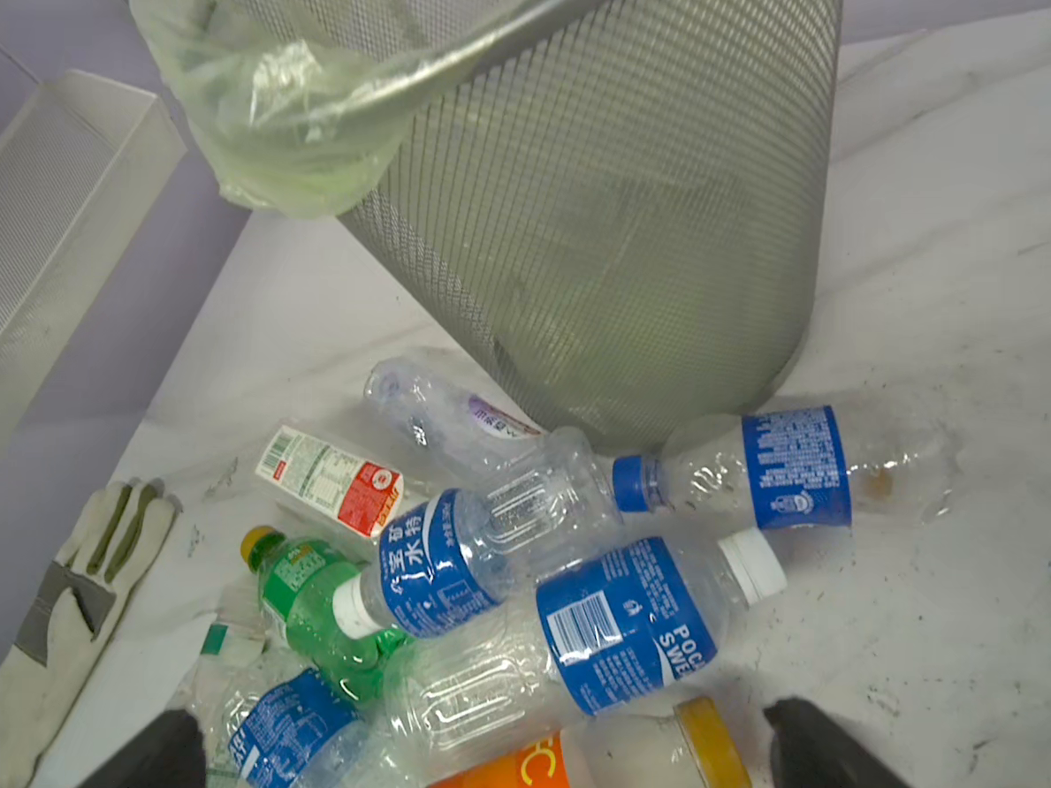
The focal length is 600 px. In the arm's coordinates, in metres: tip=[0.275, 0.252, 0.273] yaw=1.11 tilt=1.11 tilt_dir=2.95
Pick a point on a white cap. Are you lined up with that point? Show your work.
White cap: pixel (745, 548)
Where the gripper would land, going straight down: (711, 779)
Offset right in the image ≈ 0.036 m
Offset up in the image ≈ 0.088 m
Image right, in the arm's axes = (cos(yaw), sin(yaw)) = (cos(1.11), sin(1.11)) = (0.445, 0.896)
Image up, in the arm's axes = (-sin(yaw), cos(yaw)) = (-0.896, 0.445)
Move = offset right × image right + offset up × image up = 0.036 × (0.445, 0.896) + 0.088 × (-0.896, 0.445) = (-0.063, 0.071) m
New position = tip + move = (0.275, 0.252) + (-0.063, 0.071) = (0.212, 0.323) m
Length of the move = √((-0.063)² + 0.071²) = 0.095 m
Lined up (within 0.02 m)? 0.095 ≥ 0.02, so no
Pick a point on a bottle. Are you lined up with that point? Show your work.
Bottle: pixel (621, 625)
Where the gripper would land, going straight down: (711, 779)
Offset right in the image ≈ -0.025 m
Offset up in the image ≈ 0.058 m
Image right, in the arm's axes = (cos(yaw), sin(yaw)) = (cos(1.11), sin(1.11)) = (0.445, 0.896)
Image up, in the arm's axes = (-sin(yaw), cos(yaw)) = (-0.896, 0.445)
Move = offset right × image right + offset up × image up = -0.025 × (0.445, 0.896) + 0.058 × (-0.896, 0.445) = (-0.063, 0.003) m
New position = tip + move = (0.275, 0.252) + (-0.063, 0.003) = (0.212, 0.255) m
Length of the move = √((-0.063)² + 0.003²) = 0.063 m
Lined up (within 0.02 m)? 0.063 ≥ 0.02, so no
